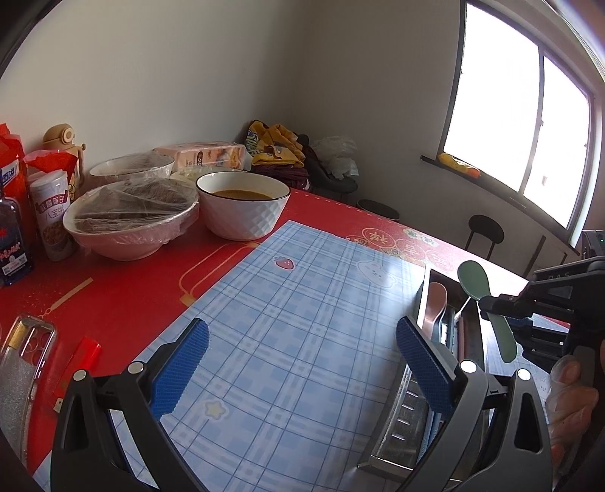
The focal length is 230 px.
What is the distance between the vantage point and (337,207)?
560 mm

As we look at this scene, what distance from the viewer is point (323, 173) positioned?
0.96 meters

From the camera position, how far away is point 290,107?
3.664 feet

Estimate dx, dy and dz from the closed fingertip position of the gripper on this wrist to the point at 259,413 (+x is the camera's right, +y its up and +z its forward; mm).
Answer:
(-30, -83, 7)

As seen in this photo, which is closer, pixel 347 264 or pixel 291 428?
pixel 291 428

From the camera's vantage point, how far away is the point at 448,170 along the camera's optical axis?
1009 mm

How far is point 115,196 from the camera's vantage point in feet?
0.74

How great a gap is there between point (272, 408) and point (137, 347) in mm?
126

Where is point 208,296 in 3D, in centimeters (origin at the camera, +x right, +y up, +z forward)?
(-9.7, -4.7, 22.9)

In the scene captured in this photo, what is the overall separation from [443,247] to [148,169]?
2.134ft

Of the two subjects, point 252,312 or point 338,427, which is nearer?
point 338,427

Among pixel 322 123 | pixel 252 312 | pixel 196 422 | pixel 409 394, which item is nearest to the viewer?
pixel 196 422

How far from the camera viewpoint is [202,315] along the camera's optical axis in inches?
8.11

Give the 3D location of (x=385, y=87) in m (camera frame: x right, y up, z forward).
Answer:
(0.451, 0.871, 0.948)

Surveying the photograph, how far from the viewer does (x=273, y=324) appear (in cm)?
21.8

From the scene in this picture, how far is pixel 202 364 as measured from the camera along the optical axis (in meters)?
0.16

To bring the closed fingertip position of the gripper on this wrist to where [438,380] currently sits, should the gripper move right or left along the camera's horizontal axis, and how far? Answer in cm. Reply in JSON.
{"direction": "right", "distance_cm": 4.9}

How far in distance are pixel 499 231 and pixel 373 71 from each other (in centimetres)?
110.5

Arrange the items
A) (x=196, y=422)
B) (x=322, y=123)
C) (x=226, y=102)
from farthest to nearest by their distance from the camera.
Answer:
(x=322, y=123) → (x=226, y=102) → (x=196, y=422)

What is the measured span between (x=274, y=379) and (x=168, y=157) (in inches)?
18.53

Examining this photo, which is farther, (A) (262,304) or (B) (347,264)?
(B) (347,264)

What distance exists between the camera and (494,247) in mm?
1055

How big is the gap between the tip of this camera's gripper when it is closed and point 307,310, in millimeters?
117

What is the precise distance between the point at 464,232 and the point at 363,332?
4.111ft

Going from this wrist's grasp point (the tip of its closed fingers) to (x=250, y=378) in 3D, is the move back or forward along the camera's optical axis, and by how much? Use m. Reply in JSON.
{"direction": "forward", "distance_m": 0.033}

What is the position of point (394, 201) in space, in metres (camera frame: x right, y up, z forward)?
(0.512, 0.278, 1.187)

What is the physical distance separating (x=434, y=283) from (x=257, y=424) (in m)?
0.28
